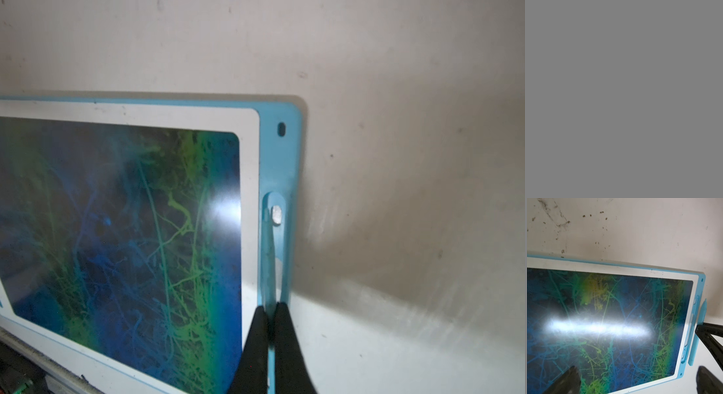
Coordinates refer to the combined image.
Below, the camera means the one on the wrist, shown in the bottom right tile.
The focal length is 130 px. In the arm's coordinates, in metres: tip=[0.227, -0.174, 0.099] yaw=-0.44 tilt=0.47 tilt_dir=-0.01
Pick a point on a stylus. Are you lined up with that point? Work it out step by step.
Stylus: pixel (702, 310)
Going straight down, the gripper lands at: (610, 323)
Offset right in the picture ≈ 0.160 m
Offset up in the picture ≈ -0.006 m (measured in the arm's xy plane; from this camera angle, the point appears above the landing spot)
Picture right, in the arm's axes = (cos(yaw), sin(yaw)) = (cos(-0.44), sin(-0.44)) = (0.905, -0.426)
Picture up, in the arm's axes = (-sin(yaw), cos(yaw)) = (0.426, 0.905)
Move = offset right × picture right + offset up × picture up = 0.160 × (0.905, -0.426) + (-0.006) × (0.426, 0.905) = (0.142, -0.074) m
Target = tip + move = (0.227, -0.174) + (0.142, -0.074) = (0.369, -0.248) m
Length of the move = √(0.142² + (-0.074)²) = 0.160 m
Lined up (within 0.02 m)? 0.160 ≥ 0.02, so no
